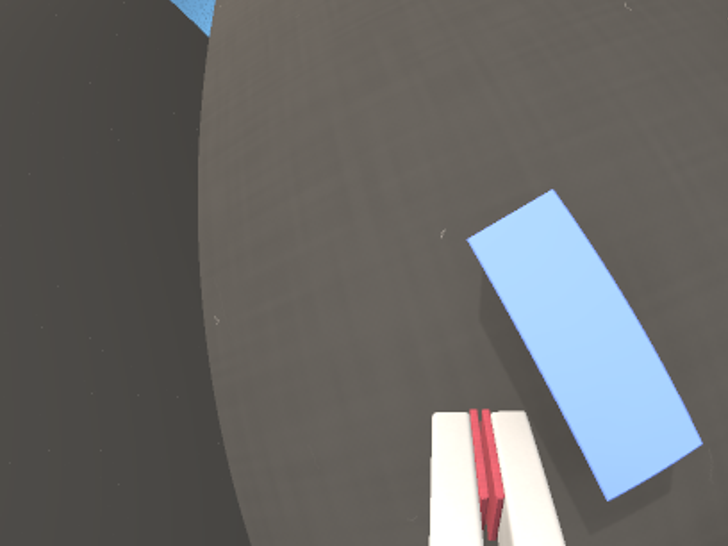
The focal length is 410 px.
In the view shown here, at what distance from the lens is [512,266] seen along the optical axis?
0.268 ft

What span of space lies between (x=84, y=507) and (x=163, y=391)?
0.640 ft

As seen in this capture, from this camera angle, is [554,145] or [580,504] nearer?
[580,504]

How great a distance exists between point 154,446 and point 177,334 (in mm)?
169

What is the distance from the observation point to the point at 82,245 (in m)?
0.438

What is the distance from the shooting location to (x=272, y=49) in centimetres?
17.8

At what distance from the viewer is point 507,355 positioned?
97 mm

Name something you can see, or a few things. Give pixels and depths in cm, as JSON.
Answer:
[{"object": "block", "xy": [586, 345], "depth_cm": 7.1}]

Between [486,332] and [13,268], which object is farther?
[13,268]

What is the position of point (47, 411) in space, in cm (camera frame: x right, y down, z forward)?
(-33.8, 14.1, 32.1)

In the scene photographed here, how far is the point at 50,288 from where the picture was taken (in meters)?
0.377

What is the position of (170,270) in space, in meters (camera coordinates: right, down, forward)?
(-0.297, -0.003, 0.575)

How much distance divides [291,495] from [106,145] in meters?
0.603

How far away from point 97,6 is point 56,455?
2.348 feet

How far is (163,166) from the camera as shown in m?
0.626

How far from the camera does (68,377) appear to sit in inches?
14.24

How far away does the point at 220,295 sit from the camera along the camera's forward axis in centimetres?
14.7
